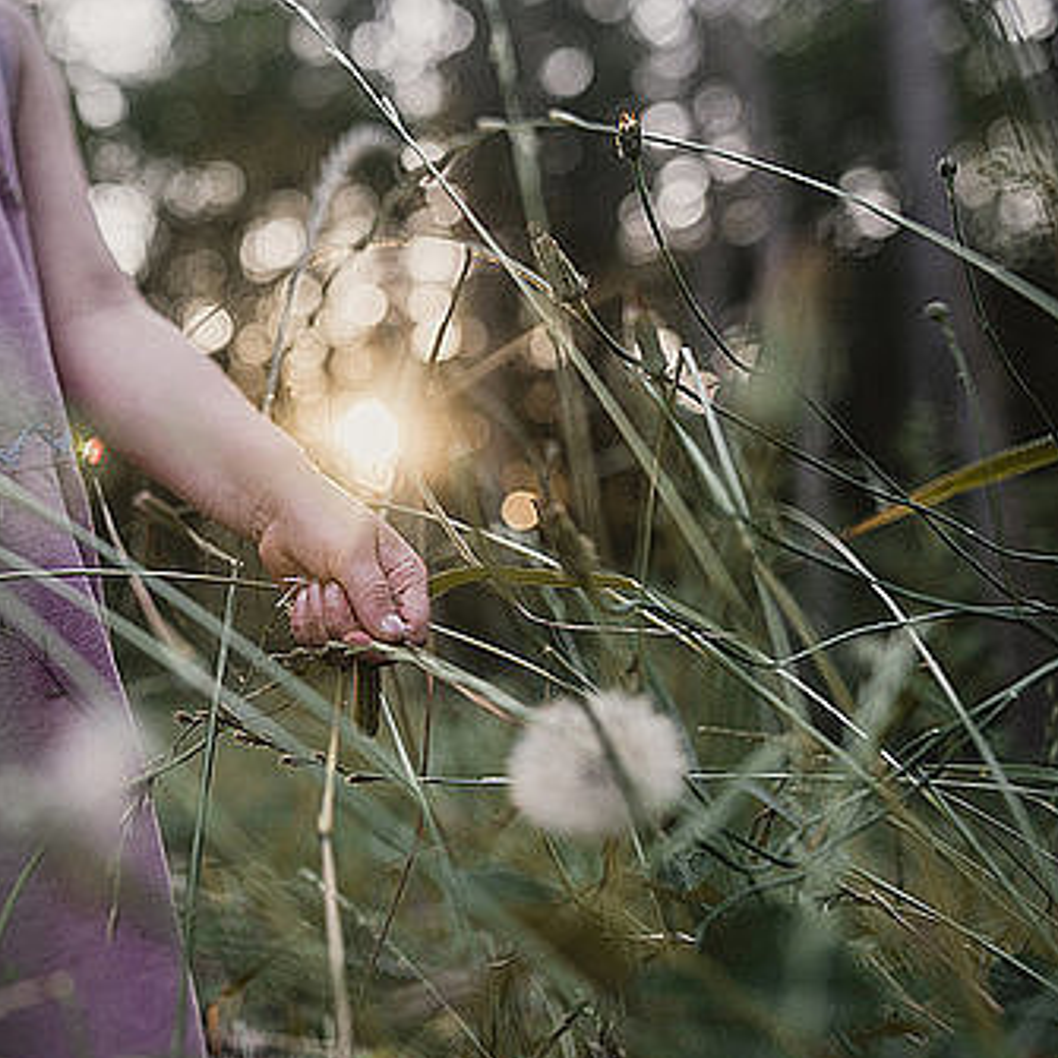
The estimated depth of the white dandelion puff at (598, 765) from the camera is 580 mm.
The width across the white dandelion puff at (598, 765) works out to 46 mm.
